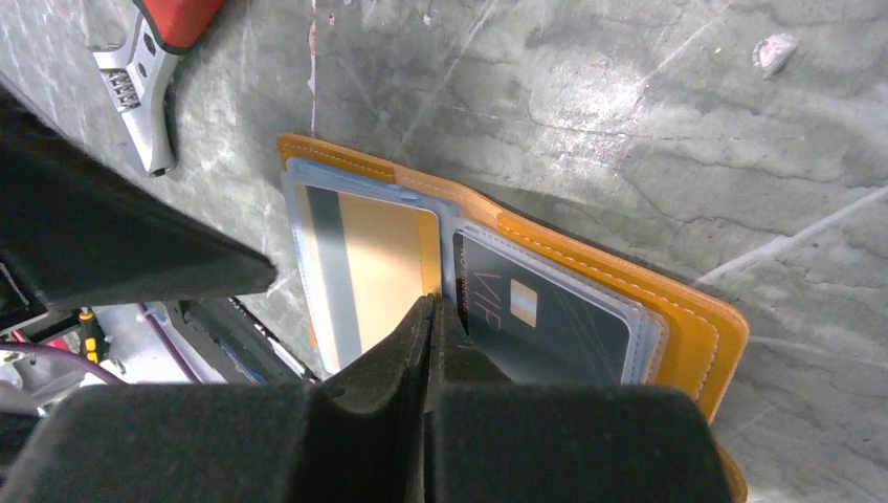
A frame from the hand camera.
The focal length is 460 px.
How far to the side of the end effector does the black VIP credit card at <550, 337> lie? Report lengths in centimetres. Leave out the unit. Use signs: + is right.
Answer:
3.0
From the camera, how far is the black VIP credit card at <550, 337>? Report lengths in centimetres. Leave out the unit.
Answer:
11.3
